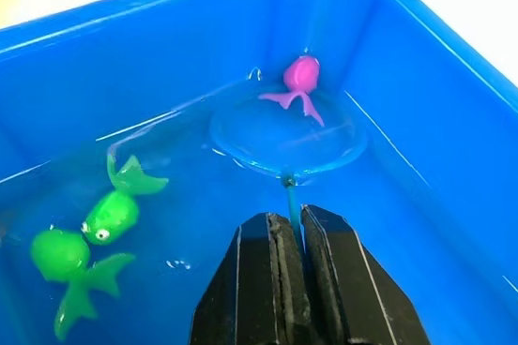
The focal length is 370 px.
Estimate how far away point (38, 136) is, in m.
0.142
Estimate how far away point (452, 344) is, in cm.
15.0
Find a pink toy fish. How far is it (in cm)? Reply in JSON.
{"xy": [301, 75], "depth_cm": 18.2}
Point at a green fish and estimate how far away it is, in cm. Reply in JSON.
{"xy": [115, 213], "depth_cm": 14.2}
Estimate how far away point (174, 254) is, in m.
0.147
